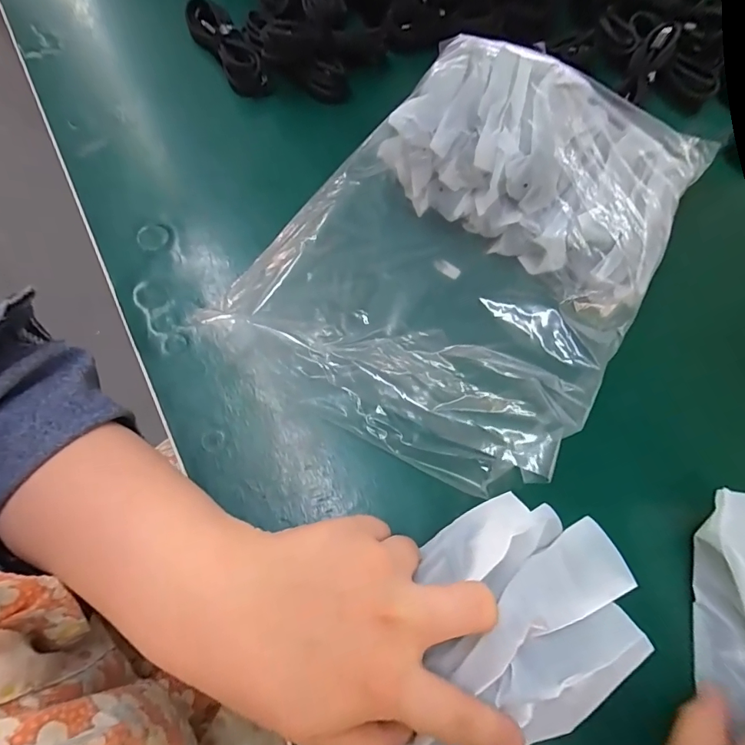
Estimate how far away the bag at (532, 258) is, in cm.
30.0
